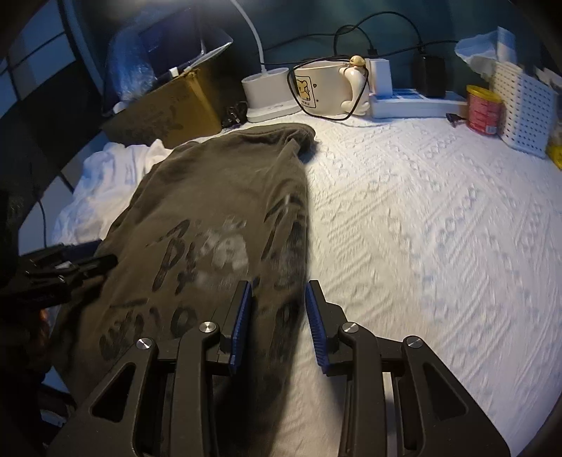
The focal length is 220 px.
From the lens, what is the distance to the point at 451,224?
0.399 feet

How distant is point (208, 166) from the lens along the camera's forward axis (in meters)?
0.24

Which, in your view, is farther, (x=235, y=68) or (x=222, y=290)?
(x=235, y=68)

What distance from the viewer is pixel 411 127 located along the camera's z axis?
0.21 metres

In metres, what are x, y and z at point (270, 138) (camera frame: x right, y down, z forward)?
(-0.008, -0.099, 0.223)

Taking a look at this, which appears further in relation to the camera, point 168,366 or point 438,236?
point 438,236

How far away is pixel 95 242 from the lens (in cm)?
19.7

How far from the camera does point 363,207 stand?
6.24 inches

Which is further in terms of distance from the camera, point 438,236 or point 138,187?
point 138,187

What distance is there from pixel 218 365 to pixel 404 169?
20.5 cm

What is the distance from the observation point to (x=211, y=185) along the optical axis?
0.21 meters

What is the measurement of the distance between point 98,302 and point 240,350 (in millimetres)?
170

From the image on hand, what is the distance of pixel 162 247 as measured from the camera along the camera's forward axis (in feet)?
0.56

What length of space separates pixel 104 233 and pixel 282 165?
0.807ft

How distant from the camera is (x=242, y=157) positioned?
8.97 inches

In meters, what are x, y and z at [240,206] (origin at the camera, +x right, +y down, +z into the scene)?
(-0.032, -0.019, 0.181)

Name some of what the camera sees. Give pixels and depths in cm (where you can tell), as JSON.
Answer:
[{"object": "red can", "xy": [483, 109]}, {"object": "mug", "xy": [326, 91], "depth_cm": 26.1}, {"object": "power strip", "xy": [415, 102], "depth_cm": 21.3}, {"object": "white perforated basket", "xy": [523, 105]}, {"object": "white textured cover", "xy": [421, 229], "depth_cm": 13.0}]

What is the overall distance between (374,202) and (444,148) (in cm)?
12.9
